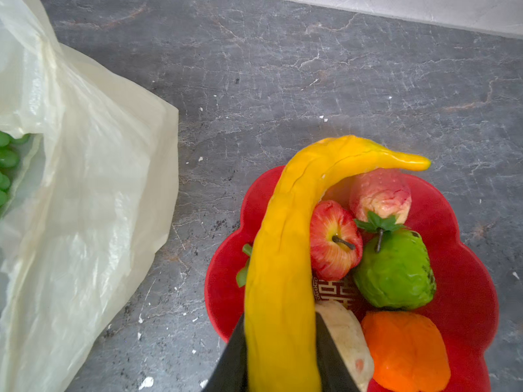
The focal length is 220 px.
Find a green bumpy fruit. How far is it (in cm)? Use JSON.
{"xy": [394, 276], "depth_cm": 18.2}
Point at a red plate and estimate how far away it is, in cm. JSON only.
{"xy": [461, 309], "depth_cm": 20.6}
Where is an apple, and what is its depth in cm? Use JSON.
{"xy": [335, 237], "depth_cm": 19.1}
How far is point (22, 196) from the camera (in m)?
0.124
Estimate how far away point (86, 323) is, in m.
0.141
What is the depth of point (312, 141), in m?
0.292
